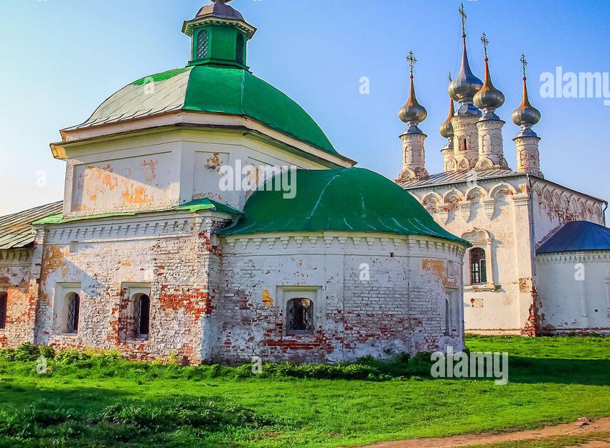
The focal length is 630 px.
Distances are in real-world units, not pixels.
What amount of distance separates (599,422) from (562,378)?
5.68m

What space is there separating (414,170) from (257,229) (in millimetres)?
22167

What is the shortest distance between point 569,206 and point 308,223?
71.4 ft

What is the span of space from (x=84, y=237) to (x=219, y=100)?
220 inches

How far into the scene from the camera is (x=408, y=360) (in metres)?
15.0

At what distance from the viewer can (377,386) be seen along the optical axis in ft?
42.7

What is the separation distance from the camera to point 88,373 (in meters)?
15.1

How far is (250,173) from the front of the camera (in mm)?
17660

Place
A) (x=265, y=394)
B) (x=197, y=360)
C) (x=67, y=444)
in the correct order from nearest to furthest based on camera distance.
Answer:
(x=67, y=444) → (x=265, y=394) → (x=197, y=360)

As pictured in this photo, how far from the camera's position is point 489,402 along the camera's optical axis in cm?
1161

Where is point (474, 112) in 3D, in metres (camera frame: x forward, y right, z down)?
(35.99, 9.42, -6.28)

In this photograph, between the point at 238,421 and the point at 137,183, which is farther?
the point at 137,183

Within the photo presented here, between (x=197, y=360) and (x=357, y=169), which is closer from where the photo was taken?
(x=197, y=360)

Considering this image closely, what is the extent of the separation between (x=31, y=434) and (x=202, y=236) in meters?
8.34

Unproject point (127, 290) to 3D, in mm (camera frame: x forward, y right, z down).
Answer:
(17043, -4885, 1834)

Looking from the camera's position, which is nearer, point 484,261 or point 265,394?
point 265,394

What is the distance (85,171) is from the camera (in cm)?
1860

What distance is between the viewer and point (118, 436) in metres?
8.12

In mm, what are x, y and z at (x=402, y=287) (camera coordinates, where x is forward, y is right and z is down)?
(15804, 2398, 1553)

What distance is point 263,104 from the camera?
18912 mm

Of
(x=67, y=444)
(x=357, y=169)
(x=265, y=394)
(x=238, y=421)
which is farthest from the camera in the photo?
(x=357, y=169)

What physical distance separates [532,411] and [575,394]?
8.70ft

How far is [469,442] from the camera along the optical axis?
27.1 feet
